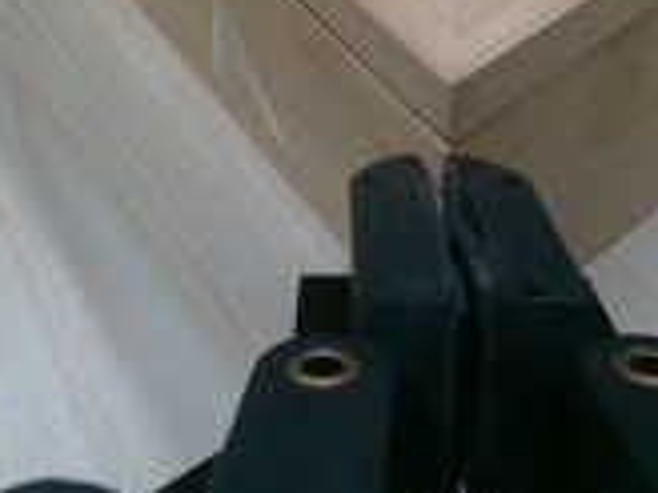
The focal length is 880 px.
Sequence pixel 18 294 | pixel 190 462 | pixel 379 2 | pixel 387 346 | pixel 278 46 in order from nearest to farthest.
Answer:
pixel 387 346 < pixel 379 2 < pixel 278 46 < pixel 190 462 < pixel 18 294

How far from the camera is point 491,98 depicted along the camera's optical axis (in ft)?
0.331

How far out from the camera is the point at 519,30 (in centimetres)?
9.6

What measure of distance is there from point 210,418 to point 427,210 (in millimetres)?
98

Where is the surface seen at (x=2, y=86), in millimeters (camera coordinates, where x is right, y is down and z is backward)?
(-82, -40, -218)

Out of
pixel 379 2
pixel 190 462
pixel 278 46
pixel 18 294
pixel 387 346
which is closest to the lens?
pixel 387 346

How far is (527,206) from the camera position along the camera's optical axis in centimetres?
8.6

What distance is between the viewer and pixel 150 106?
0.686 feet

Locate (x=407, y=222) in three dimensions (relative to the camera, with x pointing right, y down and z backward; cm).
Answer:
(0.8, -0.2, -8.4)

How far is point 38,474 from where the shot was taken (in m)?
0.170

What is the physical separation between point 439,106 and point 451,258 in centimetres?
2.2

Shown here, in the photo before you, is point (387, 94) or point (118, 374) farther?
point (118, 374)

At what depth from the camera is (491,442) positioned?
0.256ft

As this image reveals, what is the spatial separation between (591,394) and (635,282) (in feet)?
0.372

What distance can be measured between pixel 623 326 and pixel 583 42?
0.264ft

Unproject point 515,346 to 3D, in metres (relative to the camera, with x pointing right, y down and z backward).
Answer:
(0.016, 0.008, -0.075)

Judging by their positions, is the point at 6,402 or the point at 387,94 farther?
the point at 6,402

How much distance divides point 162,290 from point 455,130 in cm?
10.4

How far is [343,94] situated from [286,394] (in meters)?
0.069

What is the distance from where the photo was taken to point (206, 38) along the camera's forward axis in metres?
0.178

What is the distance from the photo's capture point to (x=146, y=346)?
180mm

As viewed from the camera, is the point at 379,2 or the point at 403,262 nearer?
the point at 403,262

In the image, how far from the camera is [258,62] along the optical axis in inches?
6.08
